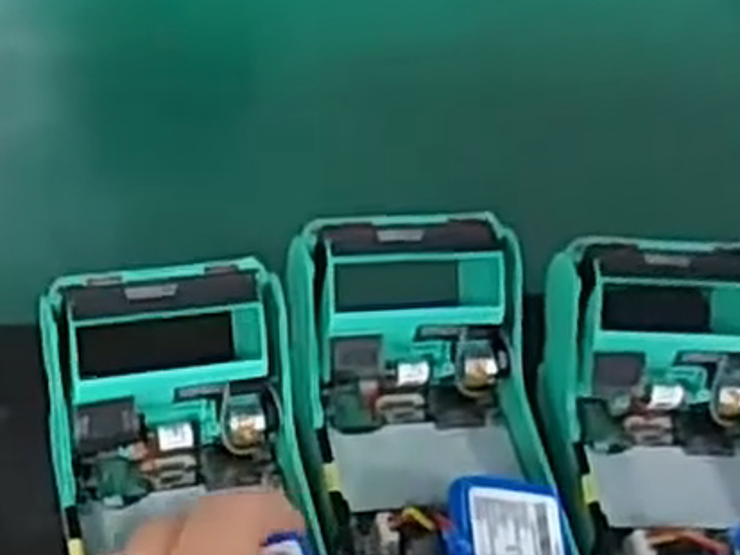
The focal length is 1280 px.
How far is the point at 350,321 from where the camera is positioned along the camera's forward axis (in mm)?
420

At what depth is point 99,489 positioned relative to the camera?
0.406m

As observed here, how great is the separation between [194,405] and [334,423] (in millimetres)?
58

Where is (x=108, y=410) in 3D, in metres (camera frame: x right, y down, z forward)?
(-0.080, 0.041, 0.386)

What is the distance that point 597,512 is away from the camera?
0.419 metres

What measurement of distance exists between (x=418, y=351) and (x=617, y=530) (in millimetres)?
86

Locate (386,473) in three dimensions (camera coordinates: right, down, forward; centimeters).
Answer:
(0.5, 6.4, 42.3)

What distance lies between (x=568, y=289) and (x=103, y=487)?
0.169 meters

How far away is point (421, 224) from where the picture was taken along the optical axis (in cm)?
43.5

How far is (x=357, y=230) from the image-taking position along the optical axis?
0.427 metres

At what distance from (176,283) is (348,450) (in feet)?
0.267

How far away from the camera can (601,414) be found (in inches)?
18.24

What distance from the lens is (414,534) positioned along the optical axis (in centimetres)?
40.8

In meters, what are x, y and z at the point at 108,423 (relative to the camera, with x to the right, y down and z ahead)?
(-0.080, 0.045, 0.386)

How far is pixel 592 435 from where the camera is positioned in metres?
0.459

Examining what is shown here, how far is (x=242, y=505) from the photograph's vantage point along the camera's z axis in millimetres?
352
